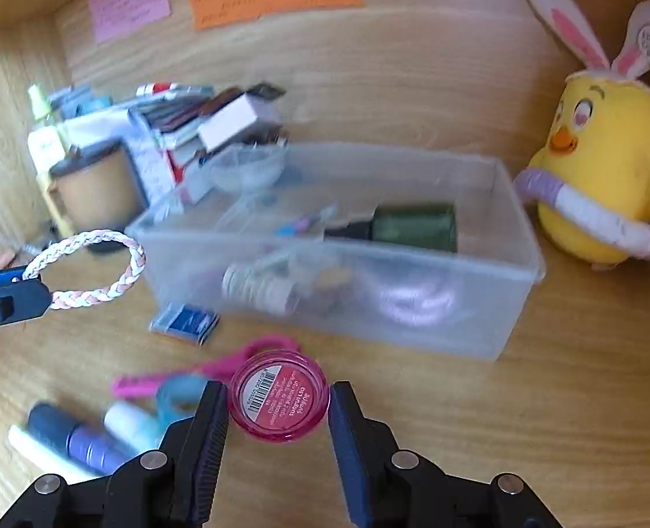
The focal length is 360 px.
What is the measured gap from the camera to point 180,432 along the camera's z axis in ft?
0.27

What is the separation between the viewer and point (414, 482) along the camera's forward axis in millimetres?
67

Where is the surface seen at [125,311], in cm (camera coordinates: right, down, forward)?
(-16.8, 3.7, 26.8)

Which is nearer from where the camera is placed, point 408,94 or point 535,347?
point 535,347

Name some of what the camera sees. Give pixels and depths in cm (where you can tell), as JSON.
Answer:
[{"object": "clear box", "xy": [398, 297]}, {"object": "small round pink jar", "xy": [279, 399], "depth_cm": 11.1}]

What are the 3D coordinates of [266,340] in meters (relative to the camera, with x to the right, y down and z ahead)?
(-0.038, 0.050, 0.228)

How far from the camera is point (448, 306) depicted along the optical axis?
0.19m

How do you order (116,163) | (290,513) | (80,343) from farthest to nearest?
(116,163), (80,343), (290,513)

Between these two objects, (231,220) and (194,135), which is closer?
(231,220)

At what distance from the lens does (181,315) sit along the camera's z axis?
248mm

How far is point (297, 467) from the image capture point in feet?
0.52

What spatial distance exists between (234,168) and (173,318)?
167 millimetres

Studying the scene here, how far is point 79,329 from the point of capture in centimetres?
25.2

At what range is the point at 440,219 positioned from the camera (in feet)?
0.69

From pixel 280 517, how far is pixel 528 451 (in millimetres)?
136

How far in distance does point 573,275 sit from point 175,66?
516 millimetres

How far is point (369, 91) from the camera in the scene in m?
0.37

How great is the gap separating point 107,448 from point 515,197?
11.66 inches
